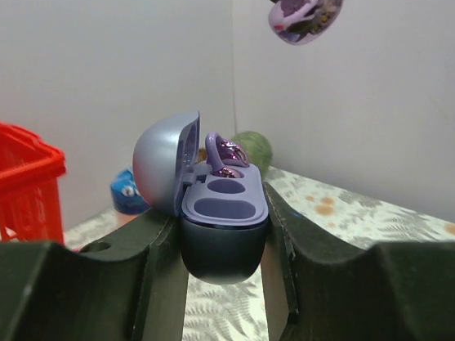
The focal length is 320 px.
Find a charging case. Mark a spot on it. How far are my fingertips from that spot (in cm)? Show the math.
Where the fingertips would meet: pixel (225, 186), depth: about 14.9 cm
Charging case: pixel (221, 212), depth: about 9.9 cm
Ahead = object depth - fingertip depth = 9.9 - 14.9 = -5.0 cm
Right of the fingertips: about -0.1 cm
Down from the fingertips: about 0.2 cm
Straight-line distance = sqrt(ahead^2 + right^2 + down^2) = sqrt((-5.0)^2 + (-0.1)^2 + 0.2^2) = 5.0 cm
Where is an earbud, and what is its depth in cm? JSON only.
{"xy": [309, 7], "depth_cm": 7.0}
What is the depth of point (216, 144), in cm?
12.7
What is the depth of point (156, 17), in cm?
73.1
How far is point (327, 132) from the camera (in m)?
0.789
